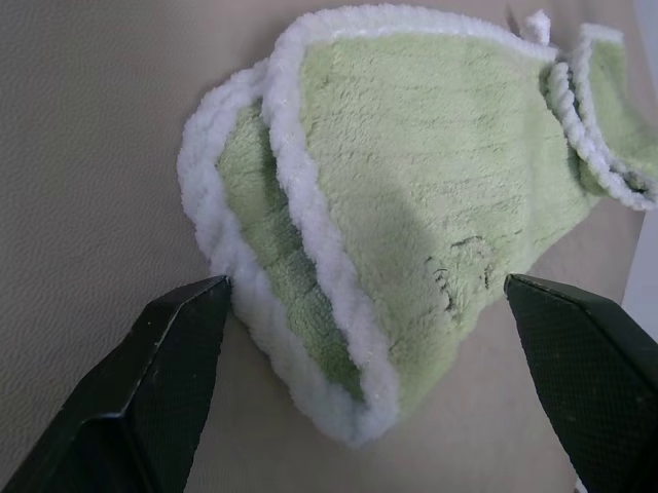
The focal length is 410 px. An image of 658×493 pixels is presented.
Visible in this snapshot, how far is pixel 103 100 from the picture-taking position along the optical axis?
8.9 cm

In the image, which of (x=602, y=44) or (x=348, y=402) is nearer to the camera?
(x=348, y=402)

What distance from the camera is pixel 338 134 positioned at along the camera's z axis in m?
0.099

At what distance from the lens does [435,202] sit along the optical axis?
120 millimetres

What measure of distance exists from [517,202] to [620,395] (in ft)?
0.330

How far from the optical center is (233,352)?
0.102m

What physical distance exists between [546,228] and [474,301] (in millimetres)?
73

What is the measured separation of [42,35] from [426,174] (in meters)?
0.098

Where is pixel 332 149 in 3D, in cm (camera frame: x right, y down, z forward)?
(0.1, -2.4, 9.7)

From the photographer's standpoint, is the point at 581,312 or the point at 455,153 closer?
the point at 581,312

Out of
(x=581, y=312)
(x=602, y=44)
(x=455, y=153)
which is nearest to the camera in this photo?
(x=581, y=312)

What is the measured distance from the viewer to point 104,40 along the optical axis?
90 millimetres

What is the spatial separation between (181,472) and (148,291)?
0.039 metres

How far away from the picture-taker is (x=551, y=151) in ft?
0.594

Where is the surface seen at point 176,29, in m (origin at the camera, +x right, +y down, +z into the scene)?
(-0.038, -0.054, 0.099)

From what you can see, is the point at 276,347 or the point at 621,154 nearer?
the point at 276,347

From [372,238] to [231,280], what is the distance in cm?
3.5

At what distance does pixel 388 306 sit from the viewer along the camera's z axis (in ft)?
0.316

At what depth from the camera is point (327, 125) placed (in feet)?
0.321

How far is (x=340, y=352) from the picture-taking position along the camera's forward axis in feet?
0.303

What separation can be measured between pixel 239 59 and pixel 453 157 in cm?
7.2

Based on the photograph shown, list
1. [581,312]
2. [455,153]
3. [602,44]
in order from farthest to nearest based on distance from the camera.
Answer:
[602,44] > [455,153] > [581,312]

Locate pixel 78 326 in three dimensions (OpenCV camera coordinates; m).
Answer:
(-0.051, 0.016, 0.082)
